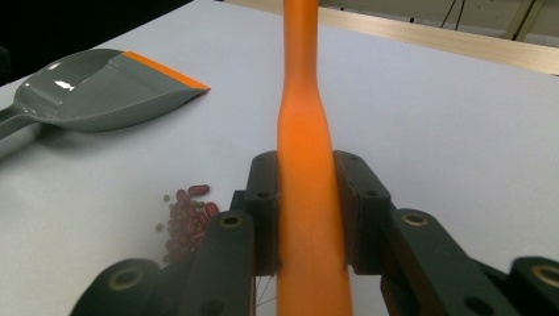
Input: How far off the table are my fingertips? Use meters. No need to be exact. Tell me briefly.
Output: The tool tip's height over the table is 0.08 m.
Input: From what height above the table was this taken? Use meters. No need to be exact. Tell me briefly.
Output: The lens's height over the table is 0.17 m.
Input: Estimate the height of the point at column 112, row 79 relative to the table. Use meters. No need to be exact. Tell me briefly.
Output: Measured up from the table, the point at column 112, row 79 is at 0.00 m.
